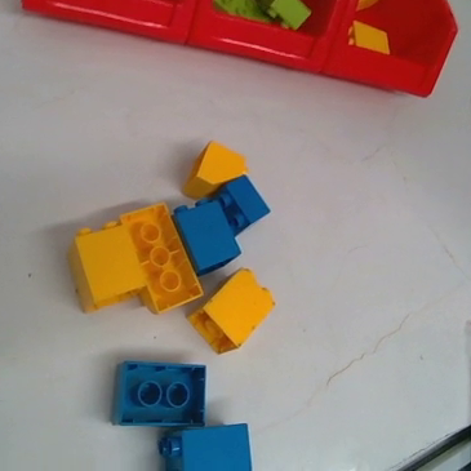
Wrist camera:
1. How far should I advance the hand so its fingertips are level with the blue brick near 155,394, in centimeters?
12.6 cm.
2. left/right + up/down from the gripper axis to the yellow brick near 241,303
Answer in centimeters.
0.8 cm right / 13.9 cm down.
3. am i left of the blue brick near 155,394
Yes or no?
No.
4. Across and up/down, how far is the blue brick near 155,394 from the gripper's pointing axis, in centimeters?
4.0 cm left / 16.5 cm down.
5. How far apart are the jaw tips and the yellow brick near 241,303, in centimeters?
22.0 cm.
